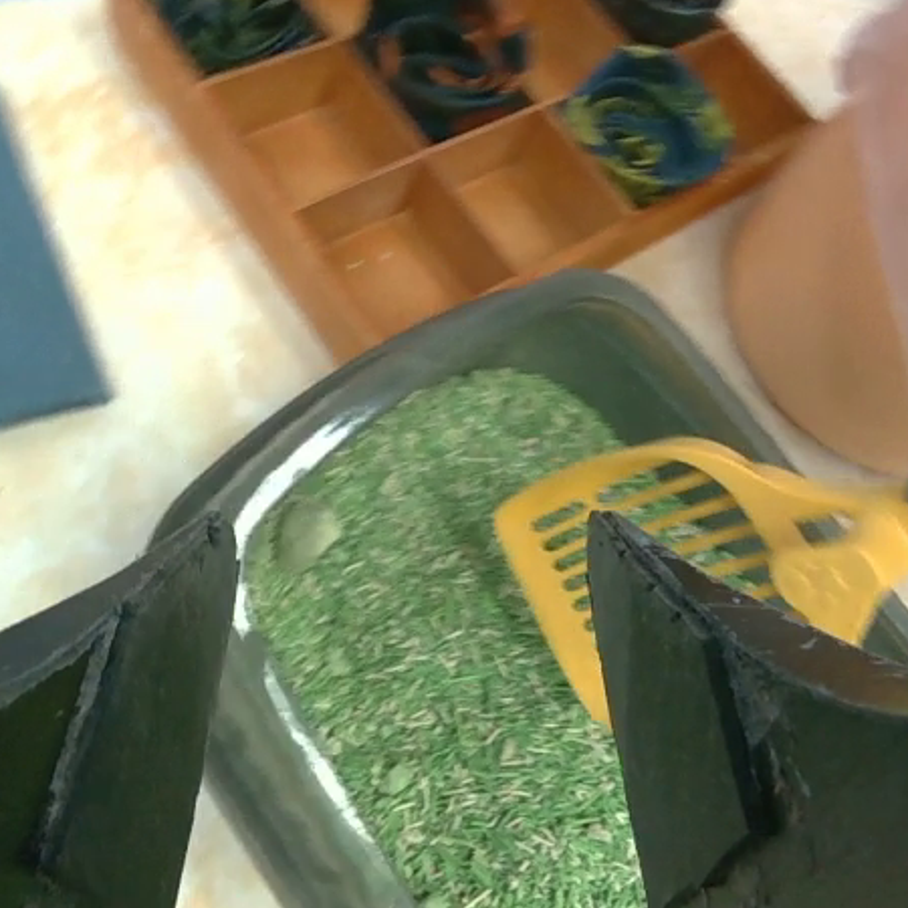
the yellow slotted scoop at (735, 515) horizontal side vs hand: right
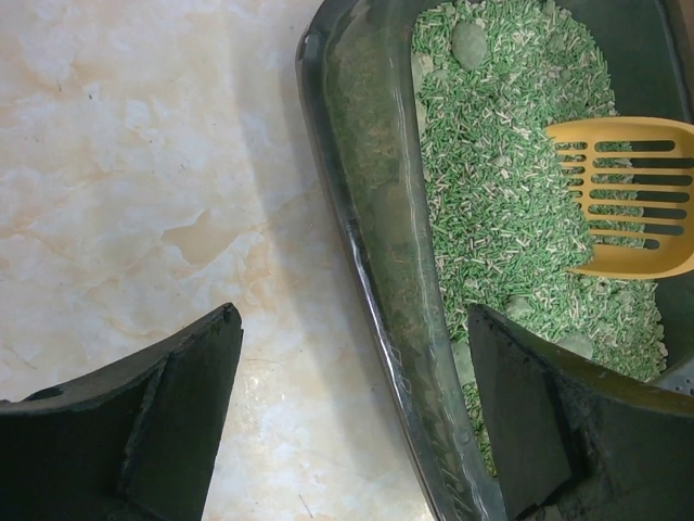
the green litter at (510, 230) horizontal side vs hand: right
